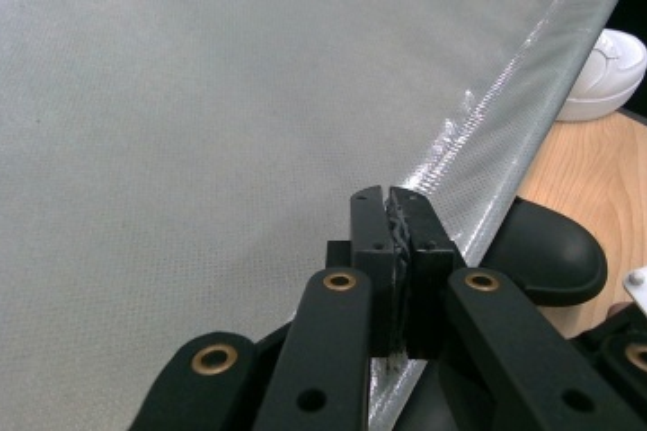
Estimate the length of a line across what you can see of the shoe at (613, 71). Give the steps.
Real span ≈ 10.7 cm
Endpoints: (588, 119), (632, 36)
Span in pixels = √((632 − 588)² + (119 − 36)²) = 94 px
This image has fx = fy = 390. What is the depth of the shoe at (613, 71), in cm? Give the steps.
Depth = focal length × real span / span in pixels = 390 × 10.7 / 94 = 44.4 cm
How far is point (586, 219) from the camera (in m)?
0.373
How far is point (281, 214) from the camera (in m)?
0.170
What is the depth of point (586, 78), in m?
0.413
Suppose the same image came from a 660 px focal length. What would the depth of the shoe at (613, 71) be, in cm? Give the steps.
Depth = focal length × real span / span in pixels = 660 × 10.7 / 94 = 75.1 cm
